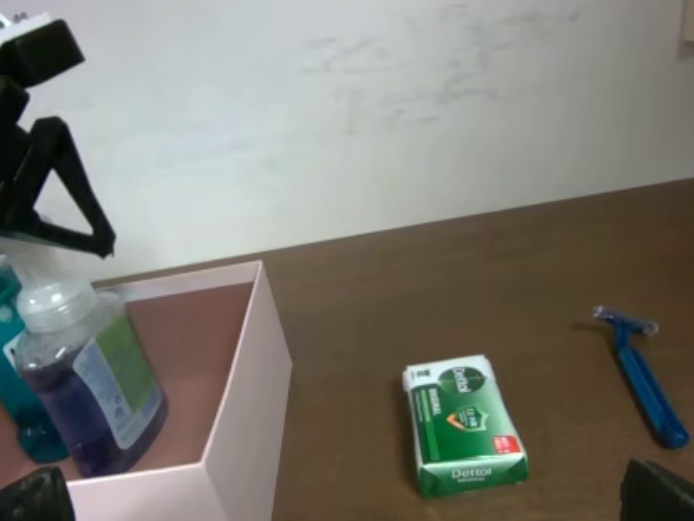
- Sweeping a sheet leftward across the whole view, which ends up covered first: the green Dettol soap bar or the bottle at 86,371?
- the green Dettol soap bar
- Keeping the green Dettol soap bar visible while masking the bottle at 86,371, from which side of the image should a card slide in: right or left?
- left
